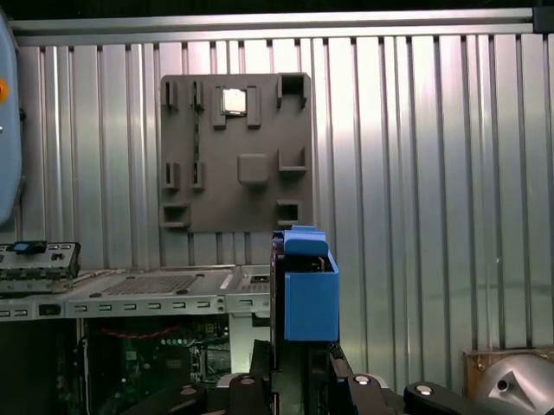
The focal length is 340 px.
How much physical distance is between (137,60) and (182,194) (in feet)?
0.652

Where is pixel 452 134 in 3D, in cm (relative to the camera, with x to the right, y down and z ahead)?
(24.8, -10.9, 48.2)

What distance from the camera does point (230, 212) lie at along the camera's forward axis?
0.469m

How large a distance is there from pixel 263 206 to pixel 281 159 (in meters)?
0.068

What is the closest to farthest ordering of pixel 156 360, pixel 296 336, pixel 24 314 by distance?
pixel 296 336 → pixel 24 314 → pixel 156 360

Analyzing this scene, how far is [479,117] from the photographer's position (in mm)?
483

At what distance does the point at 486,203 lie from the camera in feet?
1.582

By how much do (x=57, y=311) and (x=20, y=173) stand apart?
24.4cm

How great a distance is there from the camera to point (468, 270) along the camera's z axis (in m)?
0.481

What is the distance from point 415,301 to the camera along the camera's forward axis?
1.575 ft

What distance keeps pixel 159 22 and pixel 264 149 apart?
23.1 centimetres

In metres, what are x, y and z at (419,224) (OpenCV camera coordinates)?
(0.200, 0.018, 0.480)

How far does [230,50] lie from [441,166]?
339 millimetres

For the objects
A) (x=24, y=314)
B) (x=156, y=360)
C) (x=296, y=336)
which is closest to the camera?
(x=296, y=336)

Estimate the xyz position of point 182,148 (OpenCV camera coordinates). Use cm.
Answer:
(-12.9, -8.6, 46.7)

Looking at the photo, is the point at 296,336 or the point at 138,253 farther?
the point at 138,253

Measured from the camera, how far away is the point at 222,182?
468 millimetres

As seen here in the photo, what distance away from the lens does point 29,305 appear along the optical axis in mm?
301

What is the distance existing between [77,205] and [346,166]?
0.378m

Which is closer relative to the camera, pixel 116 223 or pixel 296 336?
pixel 296 336

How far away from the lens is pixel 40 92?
0.469 m

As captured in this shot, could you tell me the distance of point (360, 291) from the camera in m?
0.478
